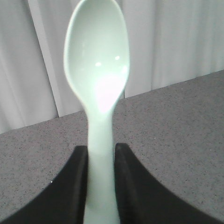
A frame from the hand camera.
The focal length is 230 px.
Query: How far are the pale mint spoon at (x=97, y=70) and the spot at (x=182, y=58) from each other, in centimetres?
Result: 68.7 cm.
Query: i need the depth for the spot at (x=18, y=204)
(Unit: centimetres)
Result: 51.7 cm.
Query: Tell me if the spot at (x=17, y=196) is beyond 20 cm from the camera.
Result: Yep.
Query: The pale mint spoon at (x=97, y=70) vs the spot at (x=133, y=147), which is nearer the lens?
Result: The pale mint spoon at (x=97, y=70).
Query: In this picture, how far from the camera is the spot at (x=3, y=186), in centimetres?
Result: 55.4 cm.
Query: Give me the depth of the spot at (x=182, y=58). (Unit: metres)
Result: 0.769 m.
